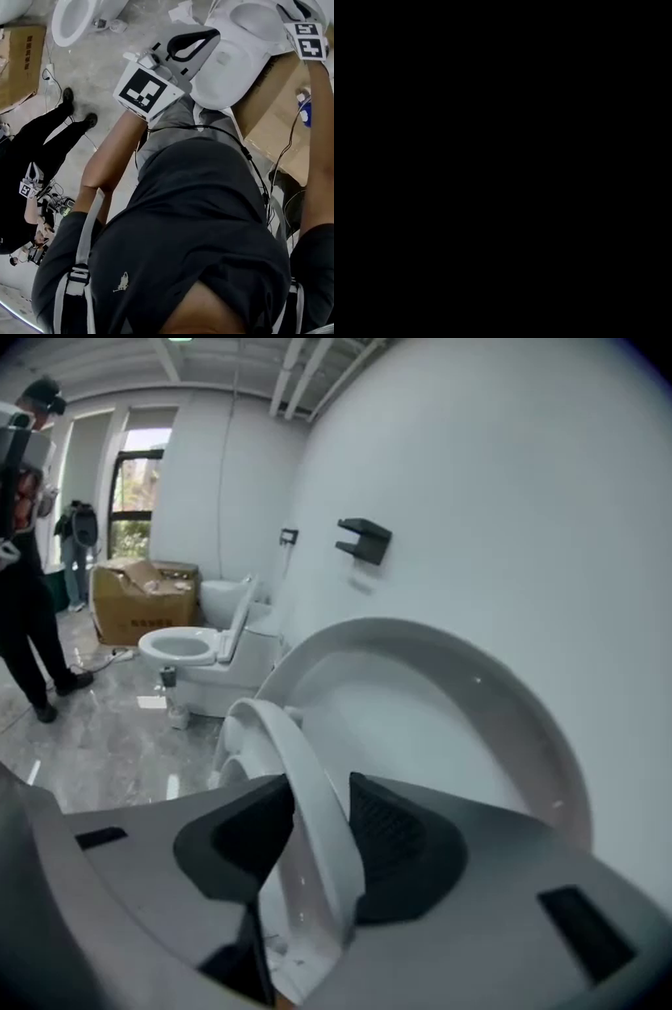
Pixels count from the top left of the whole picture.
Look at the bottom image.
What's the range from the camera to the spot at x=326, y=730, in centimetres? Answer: ~20.5 centimetres
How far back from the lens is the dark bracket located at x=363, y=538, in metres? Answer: ~0.537 metres
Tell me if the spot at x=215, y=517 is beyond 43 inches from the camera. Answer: yes
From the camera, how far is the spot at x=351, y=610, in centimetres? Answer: ~62.6 centimetres
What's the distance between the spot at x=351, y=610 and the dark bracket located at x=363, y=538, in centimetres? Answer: ~22.9 centimetres
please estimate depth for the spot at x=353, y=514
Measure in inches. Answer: ~24.6 inches
